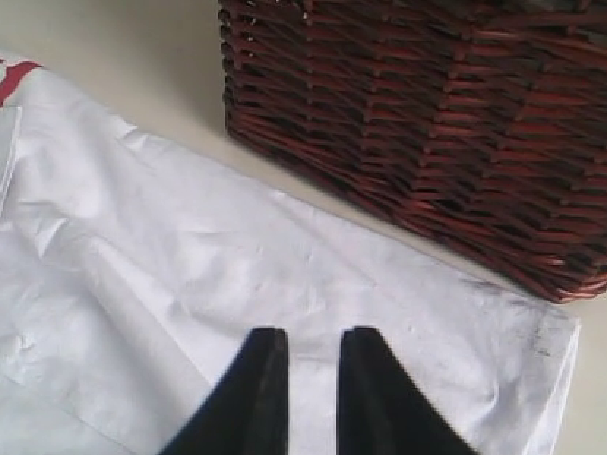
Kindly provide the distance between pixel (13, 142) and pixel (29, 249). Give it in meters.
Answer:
Roughly 0.090 meters.
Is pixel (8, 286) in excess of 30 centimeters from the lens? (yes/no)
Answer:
Yes.
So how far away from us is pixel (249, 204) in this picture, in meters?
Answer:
Roughly 0.488 meters.
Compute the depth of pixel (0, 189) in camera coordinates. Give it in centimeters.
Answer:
Roughly 48.1 centimeters.
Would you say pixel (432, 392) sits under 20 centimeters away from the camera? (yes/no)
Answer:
No.
